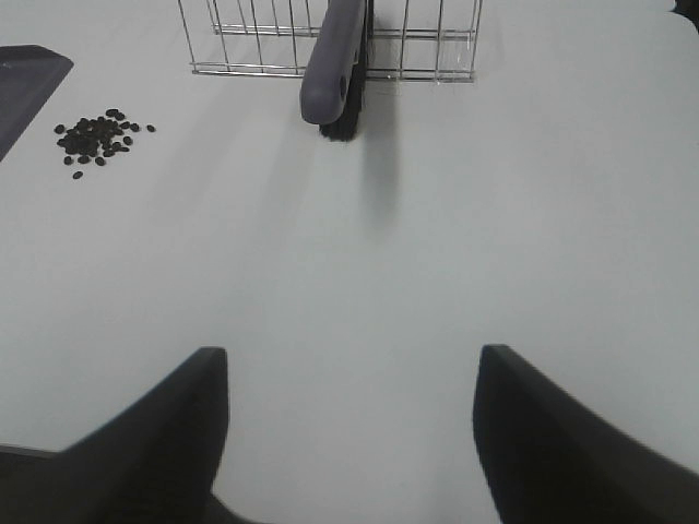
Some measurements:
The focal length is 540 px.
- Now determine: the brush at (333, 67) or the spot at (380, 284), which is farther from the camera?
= spot at (380, 284)
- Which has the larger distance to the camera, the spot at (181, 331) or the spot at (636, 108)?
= spot at (636, 108)
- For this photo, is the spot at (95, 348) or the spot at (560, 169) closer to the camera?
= spot at (95, 348)
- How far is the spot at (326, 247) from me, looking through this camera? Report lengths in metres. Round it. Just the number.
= 0.44
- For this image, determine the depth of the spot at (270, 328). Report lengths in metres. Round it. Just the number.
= 0.39
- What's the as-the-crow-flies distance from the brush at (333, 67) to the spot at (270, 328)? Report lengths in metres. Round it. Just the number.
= 0.19
